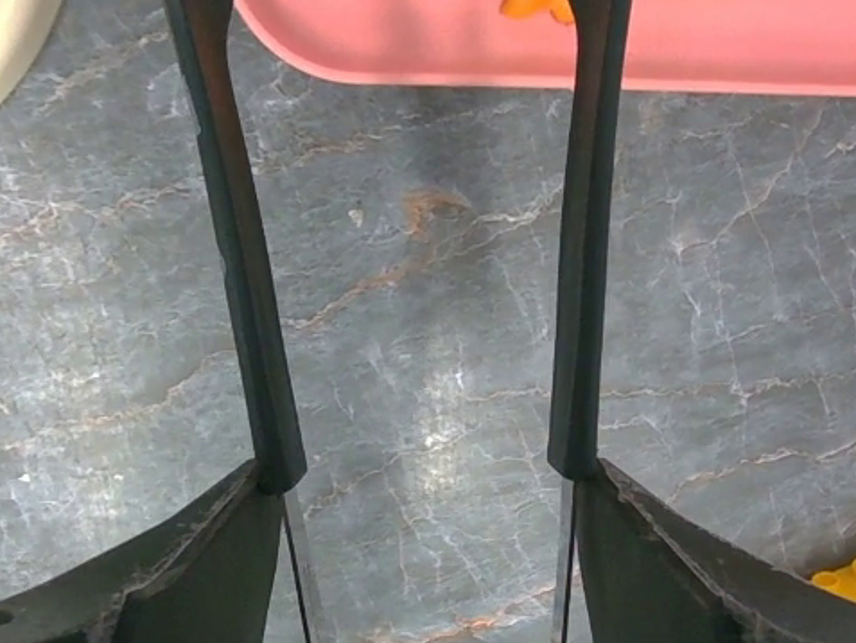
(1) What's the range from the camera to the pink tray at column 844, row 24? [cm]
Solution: 22.4
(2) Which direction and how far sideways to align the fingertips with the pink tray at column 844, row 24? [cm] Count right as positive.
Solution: 12.0
